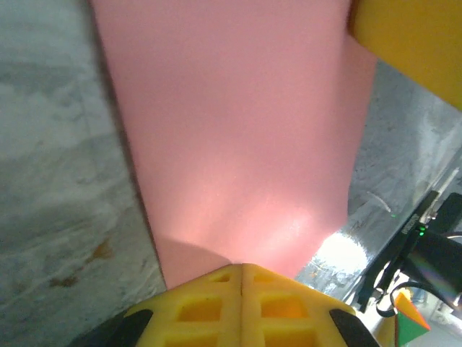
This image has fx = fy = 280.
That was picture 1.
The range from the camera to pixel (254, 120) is 71 millimetres.
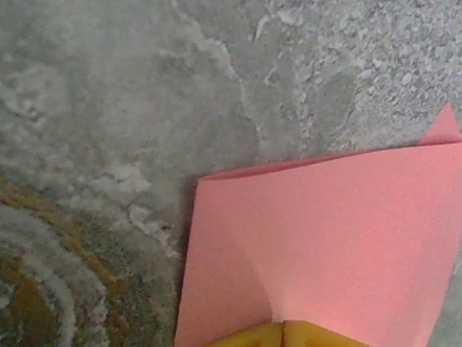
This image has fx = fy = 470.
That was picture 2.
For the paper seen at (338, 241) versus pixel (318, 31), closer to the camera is pixel (318, 31).
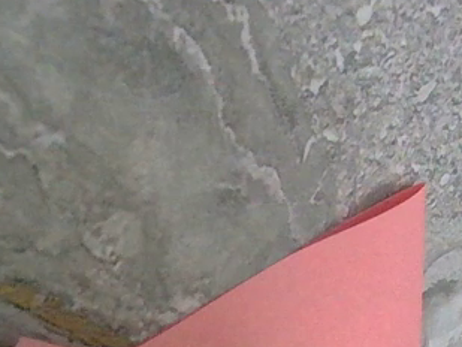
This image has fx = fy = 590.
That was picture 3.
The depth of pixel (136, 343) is 68 millimetres.
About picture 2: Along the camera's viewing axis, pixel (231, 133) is 70 millimetres out.
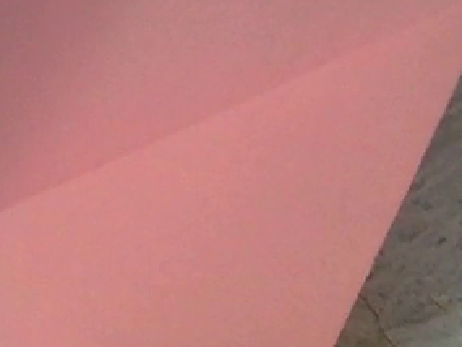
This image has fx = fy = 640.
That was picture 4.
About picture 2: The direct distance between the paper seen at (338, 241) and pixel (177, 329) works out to 39 millimetres.
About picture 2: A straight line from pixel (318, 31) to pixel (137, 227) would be 41 millimetres long.
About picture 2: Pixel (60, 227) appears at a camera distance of 57 millimetres.
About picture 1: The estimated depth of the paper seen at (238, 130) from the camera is 68 millimetres.
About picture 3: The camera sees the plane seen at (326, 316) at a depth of 91 millimetres.
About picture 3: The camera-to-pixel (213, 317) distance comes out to 76 millimetres.
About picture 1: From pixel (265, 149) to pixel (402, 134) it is 136 millimetres.
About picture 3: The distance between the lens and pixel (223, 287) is 77 millimetres.
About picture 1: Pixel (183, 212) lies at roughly 65 millimetres from the camera.
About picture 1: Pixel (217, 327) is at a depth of 57 millimetres.
